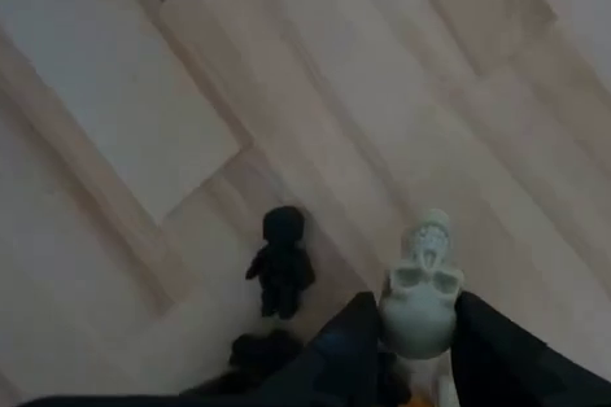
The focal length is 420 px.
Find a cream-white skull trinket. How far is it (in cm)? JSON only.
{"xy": [424, 283], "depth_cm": 9.8}
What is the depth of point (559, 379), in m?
0.061
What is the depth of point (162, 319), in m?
0.151
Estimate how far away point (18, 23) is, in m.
0.144
